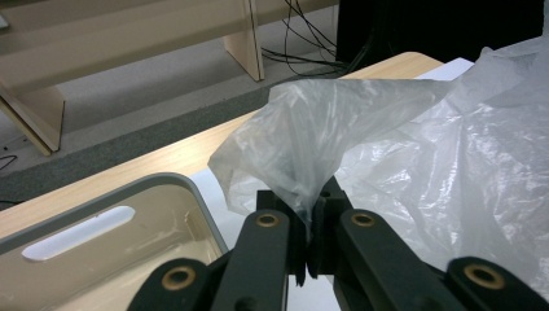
Ranking pixel (87, 43) and pixel (330, 188) by depth, the farther comes out as pixel (87, 43).
Ranking pixel (65, 153) and pixel (114, 109) by depth, the farther comes out as pixel (114, 109).
Ranking pixel (301, 57) and pixel (220, 119) by depth, the farther comes out as pixel (301, 57).
The z-distance from the camera to pixel (180, 277) is 0.06 metres.
Pixel (87, 43) and pixel (301, 57) sit about 1.25 metres from each other.
